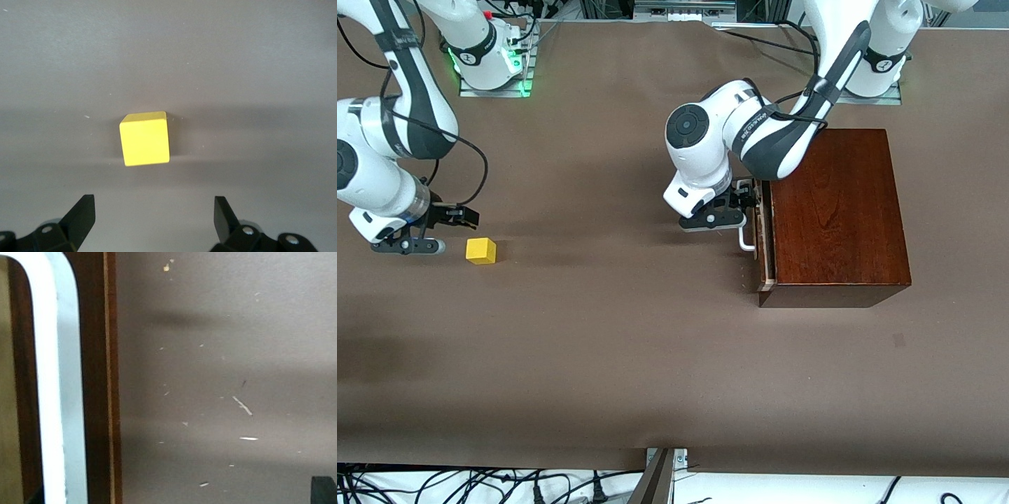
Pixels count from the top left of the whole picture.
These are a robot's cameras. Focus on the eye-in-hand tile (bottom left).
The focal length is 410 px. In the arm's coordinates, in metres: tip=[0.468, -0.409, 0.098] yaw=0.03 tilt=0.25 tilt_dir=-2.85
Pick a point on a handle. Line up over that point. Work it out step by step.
Handle: at (57, 395)
Where the gripper would land: (240, 405)
Offset right in the picture: about -0.023 m
Offset up in the picture: about 0.053 m
Picture right, in the arm's axes = (cos(yaw), sin(yaw)) = (cos(0.03), sin(0.03)) = (1.000, 0.030)
Picture up, in the arm's axes = (-sin(yaw), cos(yaw)) = (-0.030, 1.000)
Move = offset right * picture right + offset up * picture up = -0.023 * (1.000, 0.030) + 0.053 * (-0.030, 1.000) = (-0.025, 0.052) m
Target = tip + move = (0.468, -0.409) + (-0.025, 0.052) = (0.443, -0.357) m
Distance to move = sqrt((-0.025)^2 + 0.052^2) = 0.058 m
Lined up to begin with (within 0.02 m)? 0.058 >= 0.02, so no
